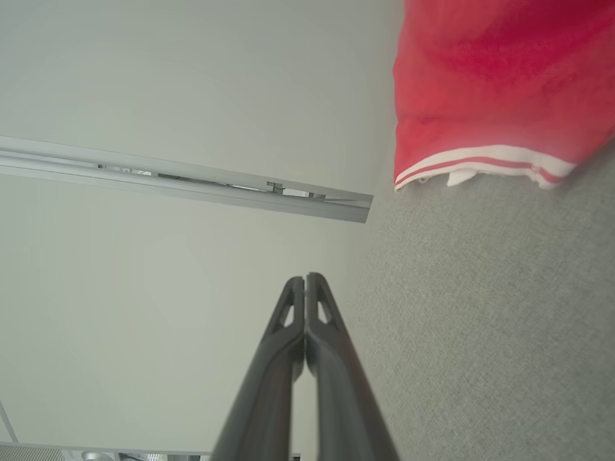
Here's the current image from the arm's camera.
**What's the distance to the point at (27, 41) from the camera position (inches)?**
20.1 inches

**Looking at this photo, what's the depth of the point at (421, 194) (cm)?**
28.2 centimetres

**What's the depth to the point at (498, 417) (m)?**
0.164 metres

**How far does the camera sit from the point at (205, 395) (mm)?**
911 millimetres

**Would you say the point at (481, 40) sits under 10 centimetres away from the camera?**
no

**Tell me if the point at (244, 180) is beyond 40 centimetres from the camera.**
yes

